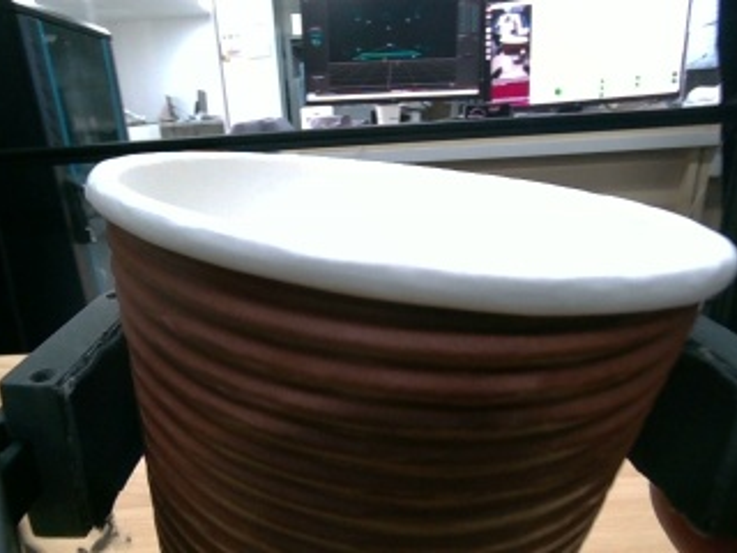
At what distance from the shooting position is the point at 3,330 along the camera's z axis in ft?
3.92

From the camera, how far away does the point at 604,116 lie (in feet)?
3.49

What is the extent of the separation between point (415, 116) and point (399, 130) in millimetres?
745

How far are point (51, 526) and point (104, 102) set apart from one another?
1.93 metres

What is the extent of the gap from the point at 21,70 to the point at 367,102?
1013 millimetres

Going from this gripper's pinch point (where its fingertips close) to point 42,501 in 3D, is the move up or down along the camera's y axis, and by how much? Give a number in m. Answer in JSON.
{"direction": "down", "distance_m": 0.023}

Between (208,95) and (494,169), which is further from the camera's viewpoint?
(208,95)

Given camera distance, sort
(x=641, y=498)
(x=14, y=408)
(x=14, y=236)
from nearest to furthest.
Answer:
1. (x=14, y=408)
2. (x=641, y=498)
3. (x=14, y=236)

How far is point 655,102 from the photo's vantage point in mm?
1707

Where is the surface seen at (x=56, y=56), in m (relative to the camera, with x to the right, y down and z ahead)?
(-0.877, -0.619, 1.334)

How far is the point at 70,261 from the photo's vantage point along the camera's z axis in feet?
4.38

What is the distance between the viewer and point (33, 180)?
47.62 inches

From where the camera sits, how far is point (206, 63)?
315.6 cm

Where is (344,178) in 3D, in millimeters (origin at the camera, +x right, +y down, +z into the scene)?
(-7, -28, 143)

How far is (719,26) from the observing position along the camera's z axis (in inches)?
42.13

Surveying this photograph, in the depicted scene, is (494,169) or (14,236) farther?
(494,169)

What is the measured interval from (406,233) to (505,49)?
5.845 feet

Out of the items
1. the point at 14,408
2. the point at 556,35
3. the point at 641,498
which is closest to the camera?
the point at 14,408

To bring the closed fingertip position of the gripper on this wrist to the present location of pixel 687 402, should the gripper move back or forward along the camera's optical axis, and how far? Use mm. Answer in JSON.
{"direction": "back", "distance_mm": 38}

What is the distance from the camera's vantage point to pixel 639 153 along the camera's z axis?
1463 millimetres

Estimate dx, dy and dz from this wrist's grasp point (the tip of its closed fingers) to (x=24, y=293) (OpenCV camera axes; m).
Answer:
(-0.888, 0.036, 1.104)

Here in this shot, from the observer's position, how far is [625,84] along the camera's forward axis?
5.553 ft

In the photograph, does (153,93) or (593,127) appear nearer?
(593,127)

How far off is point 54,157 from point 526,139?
1186mm

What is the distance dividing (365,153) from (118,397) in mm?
1382

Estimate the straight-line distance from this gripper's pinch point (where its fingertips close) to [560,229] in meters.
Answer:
0.05

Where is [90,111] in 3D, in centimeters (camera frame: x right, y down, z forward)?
(-89.7, -53.3, 154.5)
